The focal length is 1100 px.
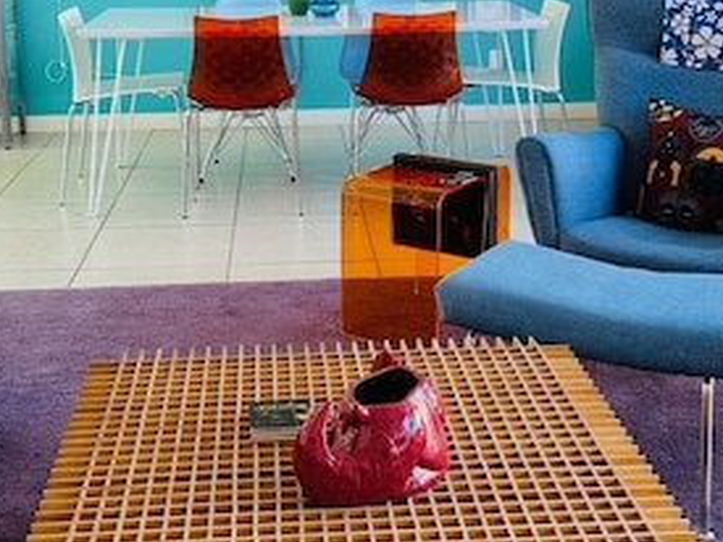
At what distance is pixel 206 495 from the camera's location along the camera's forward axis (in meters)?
1.58

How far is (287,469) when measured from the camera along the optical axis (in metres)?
1.65

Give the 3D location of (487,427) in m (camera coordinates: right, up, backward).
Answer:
(0.19, -0.24, -1.77)

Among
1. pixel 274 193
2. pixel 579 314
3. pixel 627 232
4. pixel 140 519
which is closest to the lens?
pixel 140 519

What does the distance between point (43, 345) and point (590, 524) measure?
1.94m

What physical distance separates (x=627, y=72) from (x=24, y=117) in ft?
12.7

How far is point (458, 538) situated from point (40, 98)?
4998mm

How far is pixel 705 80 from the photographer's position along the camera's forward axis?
2.92 meters

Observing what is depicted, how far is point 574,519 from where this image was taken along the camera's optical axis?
1.52 metres

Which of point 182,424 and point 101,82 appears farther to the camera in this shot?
point 101,82

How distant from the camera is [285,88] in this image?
4397 mm

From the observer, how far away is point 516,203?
4.43 metres

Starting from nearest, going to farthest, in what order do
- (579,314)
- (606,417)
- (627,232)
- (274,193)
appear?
(606,417) < (579,314) < (627,232) < (274,193)

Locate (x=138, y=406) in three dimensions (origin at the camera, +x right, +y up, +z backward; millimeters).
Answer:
(-368, -219, -1841)

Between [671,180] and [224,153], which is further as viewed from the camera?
[224,153]

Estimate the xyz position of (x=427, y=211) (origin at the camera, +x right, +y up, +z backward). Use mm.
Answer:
(184, 170, -3111)

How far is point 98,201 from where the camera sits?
450cm

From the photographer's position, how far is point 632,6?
3.02 meters

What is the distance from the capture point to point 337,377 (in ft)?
6.44

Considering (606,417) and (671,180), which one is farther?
(671,180)

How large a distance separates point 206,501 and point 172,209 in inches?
115

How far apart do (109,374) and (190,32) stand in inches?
103

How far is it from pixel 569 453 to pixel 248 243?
7.87 feet
